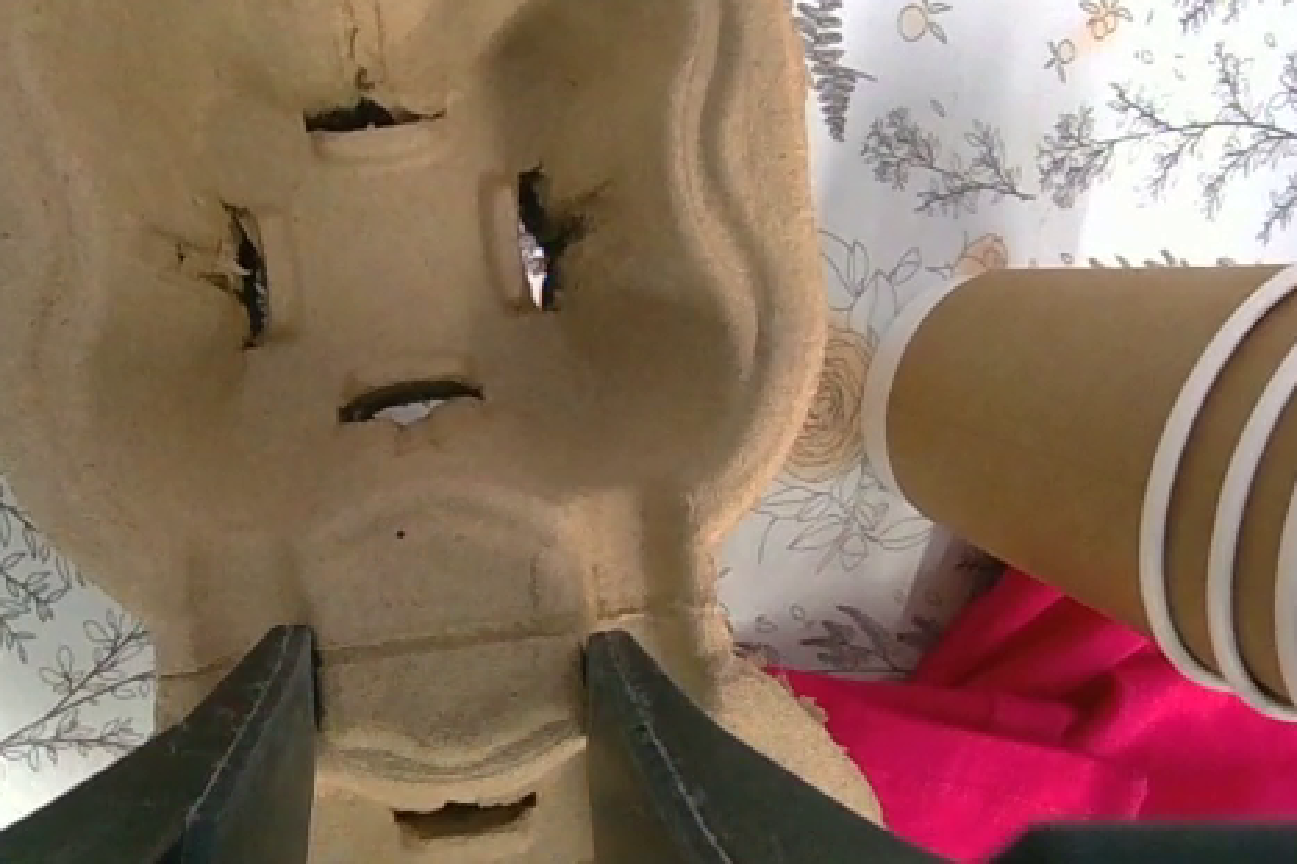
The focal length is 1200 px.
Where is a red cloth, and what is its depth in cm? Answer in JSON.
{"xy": [1048, 726], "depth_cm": 29.9}
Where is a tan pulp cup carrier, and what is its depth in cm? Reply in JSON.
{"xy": [345, 43], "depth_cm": 16.1}
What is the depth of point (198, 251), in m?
0.162
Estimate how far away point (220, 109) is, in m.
0.164
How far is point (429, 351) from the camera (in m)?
0.168
